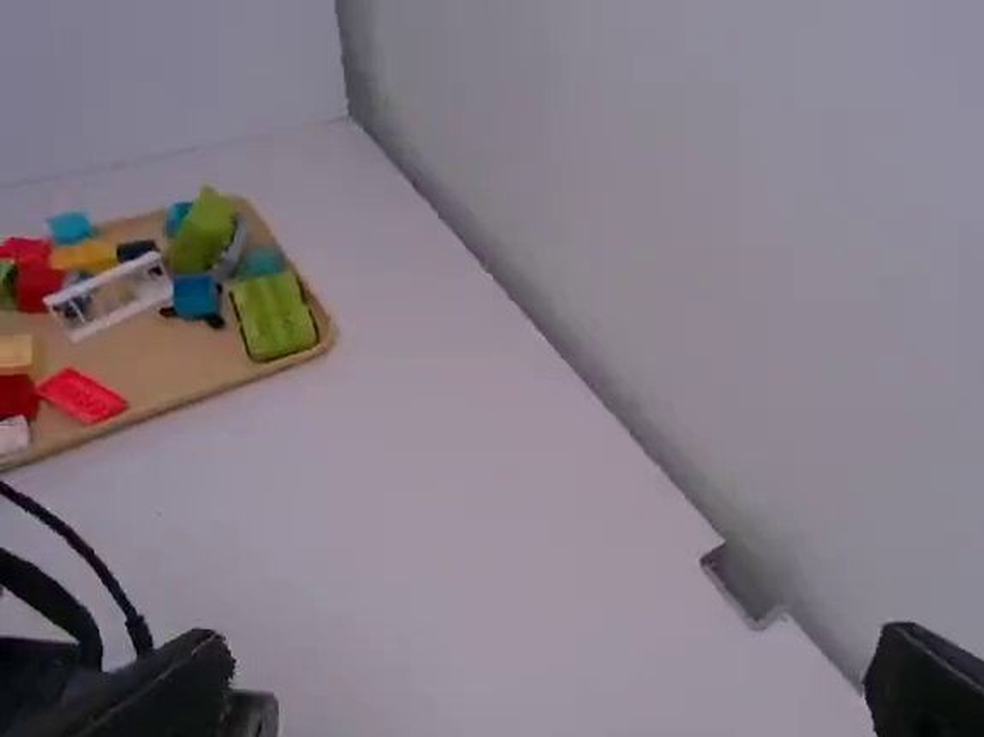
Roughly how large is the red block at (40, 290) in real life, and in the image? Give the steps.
Real size ≈ 4.4 cm
Edges: (40, 262), (40, 312)
Size in pixels = 312 − 262 = 50 px
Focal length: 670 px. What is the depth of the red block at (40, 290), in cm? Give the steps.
Distance = focal length × real size / size in pixels = 670 × 4.4 / 50 = 59.0 cm
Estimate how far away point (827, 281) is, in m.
0.381
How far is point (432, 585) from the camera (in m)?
0.461
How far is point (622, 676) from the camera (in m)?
0.434
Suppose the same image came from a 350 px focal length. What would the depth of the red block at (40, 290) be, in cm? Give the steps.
Distance = focal length × real size / size in pixels = 350 × 4.4 / 50 = 30.8 cm
